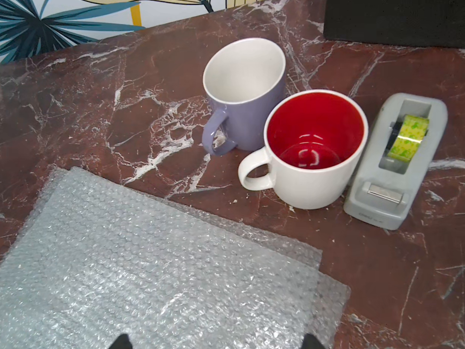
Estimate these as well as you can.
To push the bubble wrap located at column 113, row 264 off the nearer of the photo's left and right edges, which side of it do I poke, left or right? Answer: Right
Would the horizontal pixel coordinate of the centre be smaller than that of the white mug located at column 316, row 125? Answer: Yes
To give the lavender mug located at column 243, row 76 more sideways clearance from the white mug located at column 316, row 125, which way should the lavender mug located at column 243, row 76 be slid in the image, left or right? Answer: Left
